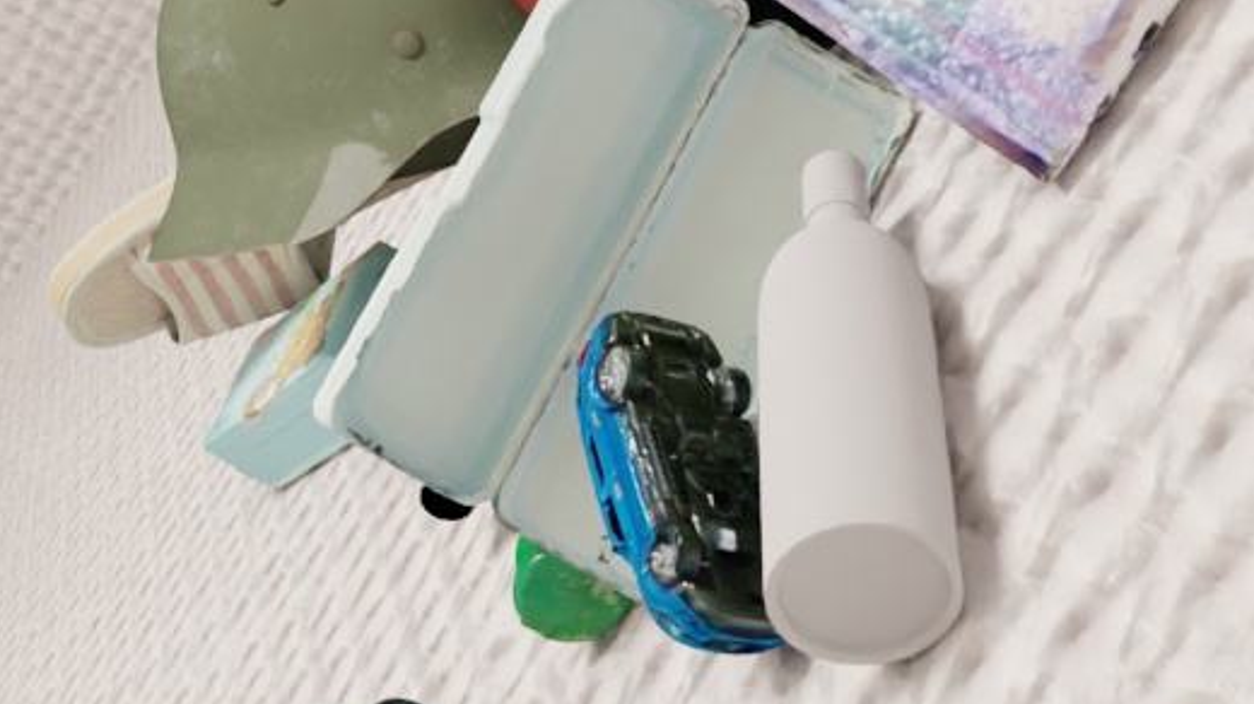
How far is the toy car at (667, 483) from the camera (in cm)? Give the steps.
Endpoints: (654, 314), (693, 648)
Real size ~ 10.2 cm
Size in the image = sqrt((693 - 654)**2 + (648 - 314)**2) = 336 px
Focal length ~ 2210 px
Distance = focal length * real size / size in the image = 2210 * 10.2 / 336 = 67.1 cm
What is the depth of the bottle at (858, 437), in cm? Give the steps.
Endpoints: (838, 148), (864, 664)
Real size ~ 15.2 cm
Size in the image = sqrt((864 - 838)**2 + (664 - 148)**2) = 517 px
Distance = focal length * real size / size in the image = 2210 * 15.2 / 517 = 65.0 cm
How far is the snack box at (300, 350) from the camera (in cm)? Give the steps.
Endpoints: (378, 241), (264, 485)
Real size ~ 14.1 cm
Size in the image = sqrt((378 - 264)**2 + (485 - 241)**2) = 269 px
Distance = focal length * real size / size in the image = 2210 * 14.1 / 269 = 115.8 cm
